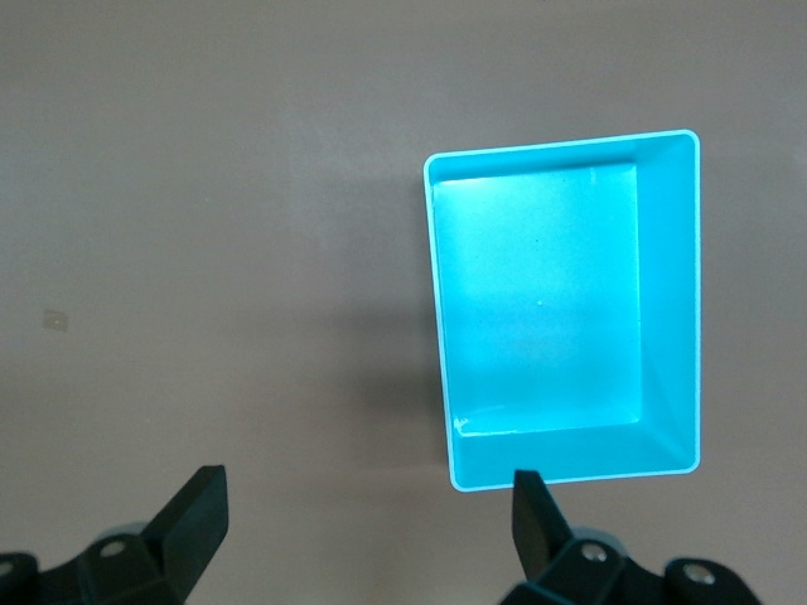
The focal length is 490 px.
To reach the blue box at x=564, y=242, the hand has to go right.
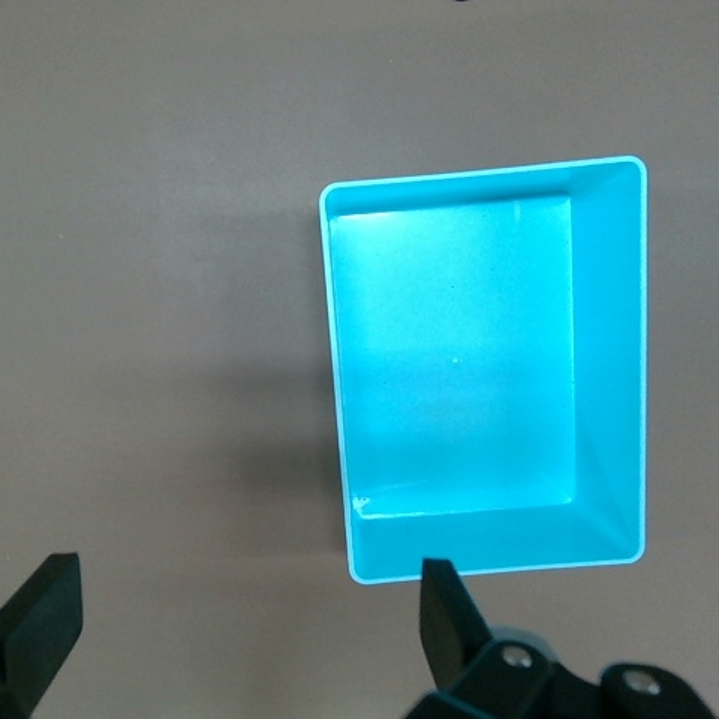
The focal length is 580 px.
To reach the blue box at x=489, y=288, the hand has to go right.
